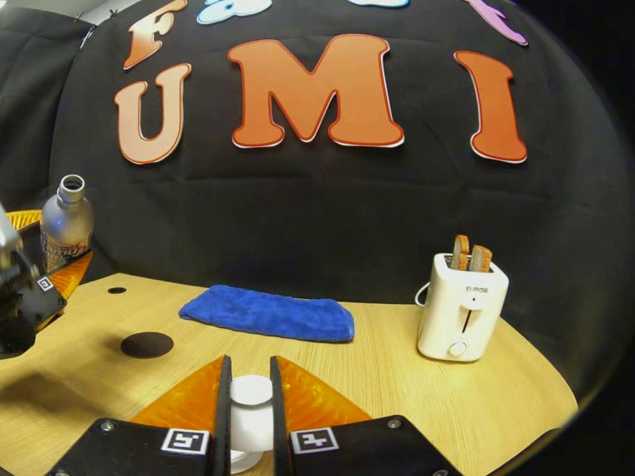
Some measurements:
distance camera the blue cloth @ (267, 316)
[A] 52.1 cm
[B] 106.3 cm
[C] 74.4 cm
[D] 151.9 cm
A
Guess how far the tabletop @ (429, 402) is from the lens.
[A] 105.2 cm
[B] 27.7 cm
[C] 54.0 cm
B
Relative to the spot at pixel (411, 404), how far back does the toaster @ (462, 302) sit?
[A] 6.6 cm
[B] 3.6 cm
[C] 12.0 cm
A
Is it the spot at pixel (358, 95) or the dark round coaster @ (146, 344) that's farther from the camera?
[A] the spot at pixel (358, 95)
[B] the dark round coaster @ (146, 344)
A
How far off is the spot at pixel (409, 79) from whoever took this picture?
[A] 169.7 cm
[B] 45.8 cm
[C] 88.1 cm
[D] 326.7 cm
B
